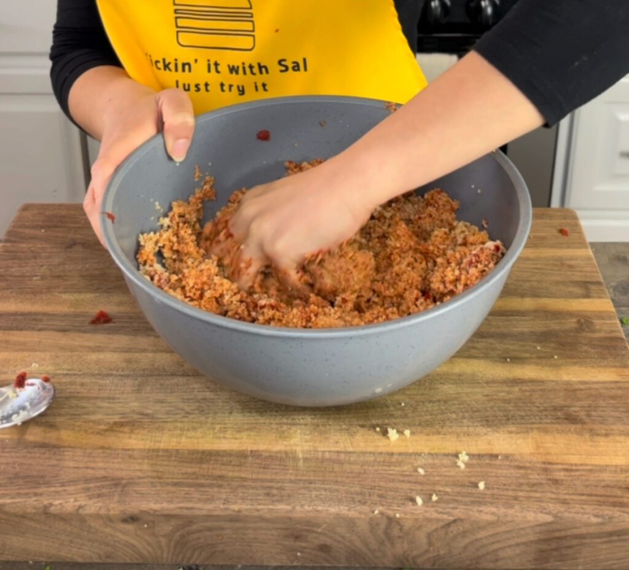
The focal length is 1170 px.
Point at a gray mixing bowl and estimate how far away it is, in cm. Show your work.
Pixel: (300, 347)
Edges: (105, 203), (489, 307)
Size in pixels = sqrt((489 - 105)^2 + (307 - 203)^2) = 398 px
True size: about 30.5 cm
Distance from the camera = focal length * true size / size in pixels = 1170 * 30.5 / 398 = 89.7 cm
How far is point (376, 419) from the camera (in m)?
0.939
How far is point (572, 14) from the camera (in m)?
0.836
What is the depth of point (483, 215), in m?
1.038
